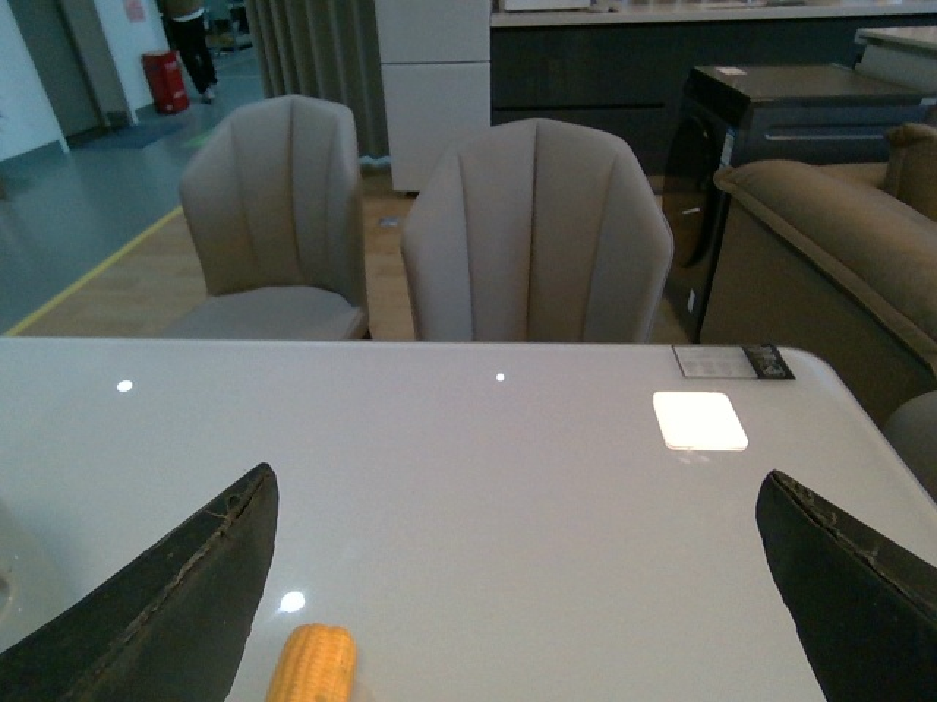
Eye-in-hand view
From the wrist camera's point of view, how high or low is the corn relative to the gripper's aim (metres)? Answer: down: 0.289 m
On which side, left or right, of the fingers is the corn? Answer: left
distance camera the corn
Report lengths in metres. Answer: approximately 0.370 m
